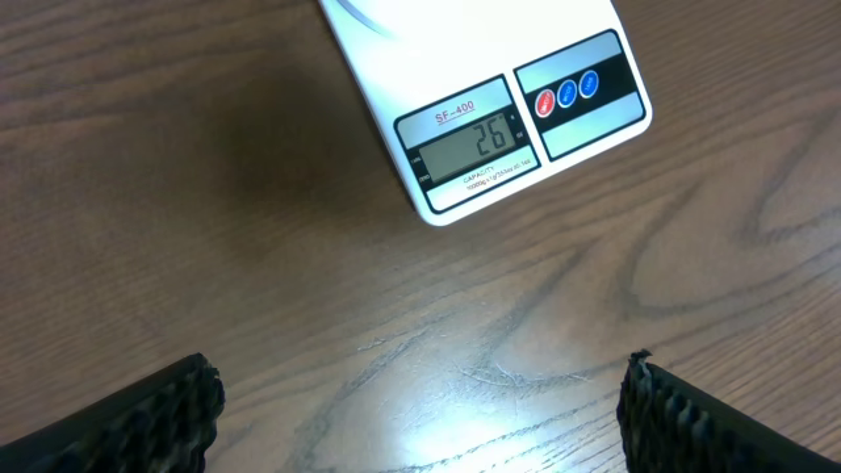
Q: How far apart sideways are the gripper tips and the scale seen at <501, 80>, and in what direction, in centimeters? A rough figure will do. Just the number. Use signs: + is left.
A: -4
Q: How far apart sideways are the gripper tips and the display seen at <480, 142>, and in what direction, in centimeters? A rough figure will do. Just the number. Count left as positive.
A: -3
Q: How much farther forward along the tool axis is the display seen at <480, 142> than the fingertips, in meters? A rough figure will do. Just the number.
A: 0.16
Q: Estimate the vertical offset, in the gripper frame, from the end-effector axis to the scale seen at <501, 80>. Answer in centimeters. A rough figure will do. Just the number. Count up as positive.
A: 5
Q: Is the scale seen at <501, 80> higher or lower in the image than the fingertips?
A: higher
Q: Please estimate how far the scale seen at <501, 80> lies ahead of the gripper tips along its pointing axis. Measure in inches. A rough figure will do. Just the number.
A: 7
